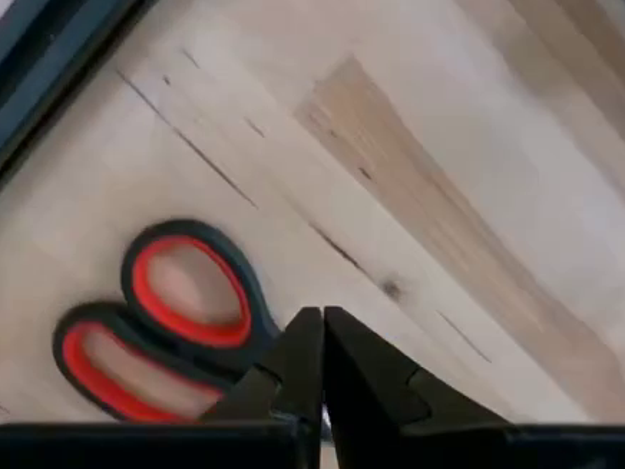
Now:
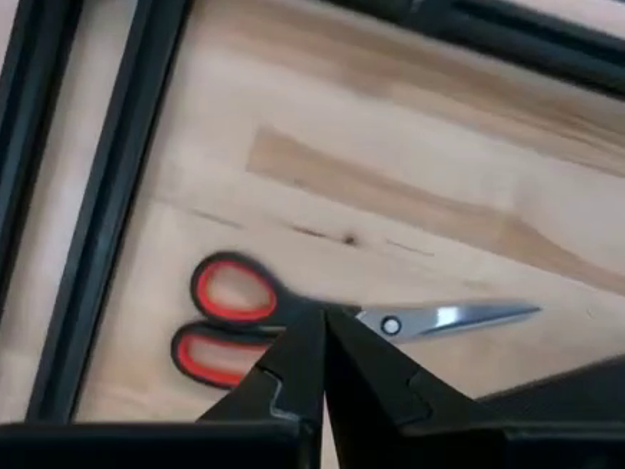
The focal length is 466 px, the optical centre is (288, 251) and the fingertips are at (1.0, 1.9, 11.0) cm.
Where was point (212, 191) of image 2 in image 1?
[226, 119]
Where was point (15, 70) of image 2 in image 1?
out of view
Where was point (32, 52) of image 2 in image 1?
out of view
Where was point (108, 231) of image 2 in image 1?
[22, 104]
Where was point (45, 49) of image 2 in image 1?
out of view
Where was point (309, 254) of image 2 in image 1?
[322, 278]
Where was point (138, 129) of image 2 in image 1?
out of view
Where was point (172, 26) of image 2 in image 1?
out of view
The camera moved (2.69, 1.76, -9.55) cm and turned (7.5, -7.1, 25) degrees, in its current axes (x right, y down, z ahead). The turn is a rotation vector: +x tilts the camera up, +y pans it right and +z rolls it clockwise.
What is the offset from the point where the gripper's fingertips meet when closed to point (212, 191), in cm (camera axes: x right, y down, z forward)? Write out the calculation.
In image 1: (226, 119)
Lens distortion: small
Corrected for the turn = (226, 119) rotated by (-7.5, 7.1, -25) degrees = (248, 207)
Disparity in x = 248 - 212 = 36 px
Pixels from centre = 248 - 288 = -40 px
Depth = (focal length * move right - pixels from centre * move ahead) / disparity = (466 * 2.69 - (-40) * (-9.55)) / 36 = (1253.54 - 382) / 36 = 871.54 / 36 = 24.2 cm
Right of the camera = (x - centre x) * depth / focal length = (212 - 288) * 24.2 / 466 = -3.9 cm
Down from the camera = (y - centre y) * depth / focal length = (191 - 251) * 24.2 / 466 = -3.1 cm
Offset = (right, down, depth) - fingertips = (-3.9, -3.1, 24.2) - (1.0, 1.9, 11.0) = (-4.9, -5.0, 13.2) cm
Between the fingers? no
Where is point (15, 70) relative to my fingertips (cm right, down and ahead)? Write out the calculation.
In image 1: out of view, so can't triangulate
Depth ~ 22.3 cm
Right of the camera = (x - centre x) * depth / focal length = (15 - 288) * 22.3 / 466 = -13.1 cm
Down from the camera = (y - centre y) * depth / focal length = (70 - 251) * 22.3 / 466 = -8.7 cm
Offset = (right, down, depth) - fingertips = (-13.1, -8.7, 22.3) - (1.0, 1.9, 11.0) = (-14.1, -10.6, 11.3) cm
Between the fingers? no
